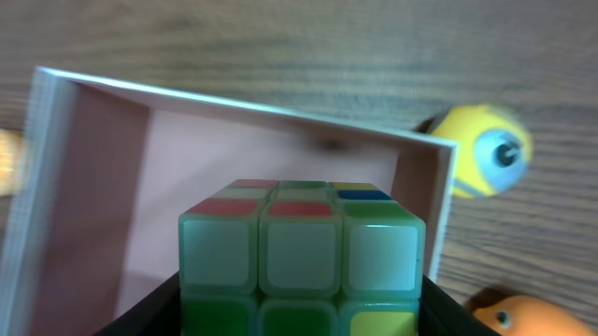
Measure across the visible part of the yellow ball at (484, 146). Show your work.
Actual size ≈ 5.1 cm
Edges: (468, 106), (502, 190)
Size in the image = sqrt((502 - 468)^2 + (190 - 106)^2) = 91 px
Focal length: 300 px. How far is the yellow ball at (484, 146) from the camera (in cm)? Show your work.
Depth = focal length * actual size / size in the image = 300 * 5.1 / 91 = 16.8 cm
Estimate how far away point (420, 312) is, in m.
0.066
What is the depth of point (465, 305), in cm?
21.6
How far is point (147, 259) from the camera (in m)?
0.233
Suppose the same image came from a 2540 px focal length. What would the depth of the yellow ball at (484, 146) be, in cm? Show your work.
Depth = focal length * actual size / size in the image = 2540 * 5.1 / 91 = 142.4 cm
